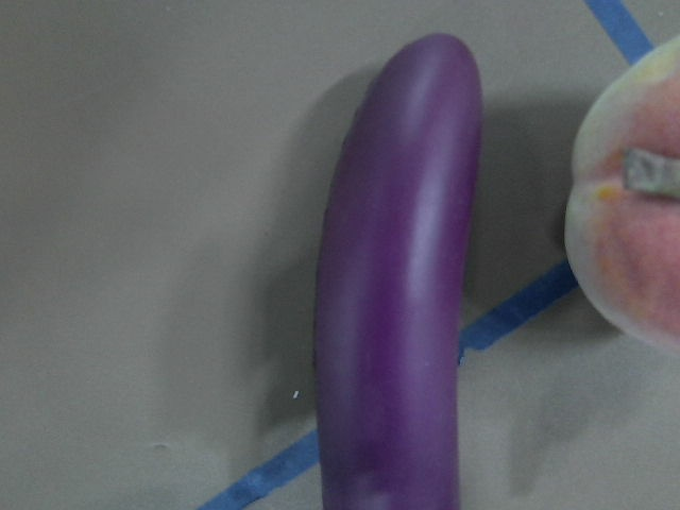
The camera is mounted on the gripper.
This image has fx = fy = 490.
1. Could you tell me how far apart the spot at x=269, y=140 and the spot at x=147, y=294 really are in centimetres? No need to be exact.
7 cm.
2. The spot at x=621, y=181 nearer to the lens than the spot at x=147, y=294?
Yes.
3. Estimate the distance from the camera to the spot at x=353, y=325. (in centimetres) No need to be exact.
13 cm.
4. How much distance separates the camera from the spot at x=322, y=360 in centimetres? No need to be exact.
13 cm.
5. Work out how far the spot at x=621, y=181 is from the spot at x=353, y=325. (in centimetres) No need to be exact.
7 cm.
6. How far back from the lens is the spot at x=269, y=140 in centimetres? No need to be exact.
16 cm.
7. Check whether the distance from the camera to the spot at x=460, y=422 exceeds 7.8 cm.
Yes.
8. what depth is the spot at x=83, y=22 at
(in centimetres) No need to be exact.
17 cm.
